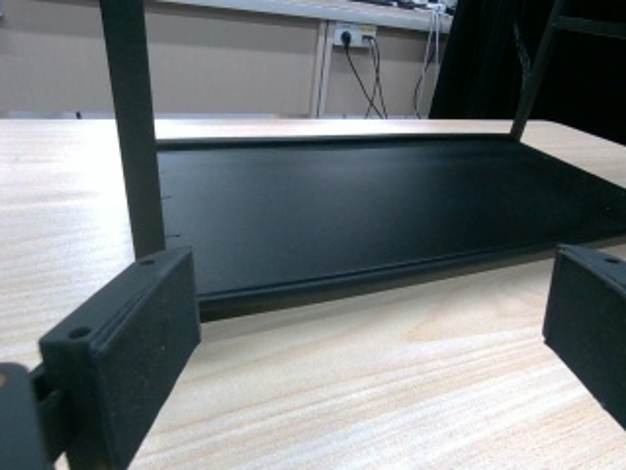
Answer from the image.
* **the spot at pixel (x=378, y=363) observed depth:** 15.6 centimeters
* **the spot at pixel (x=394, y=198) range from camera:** 27.5 centimeters
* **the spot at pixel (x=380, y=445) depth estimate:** 12.8 centimeters
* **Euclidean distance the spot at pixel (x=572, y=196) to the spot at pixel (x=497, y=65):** 123.7 centimeters
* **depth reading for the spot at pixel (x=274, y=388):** 14.3 centimeters
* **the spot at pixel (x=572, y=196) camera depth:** 31.2 centimeters
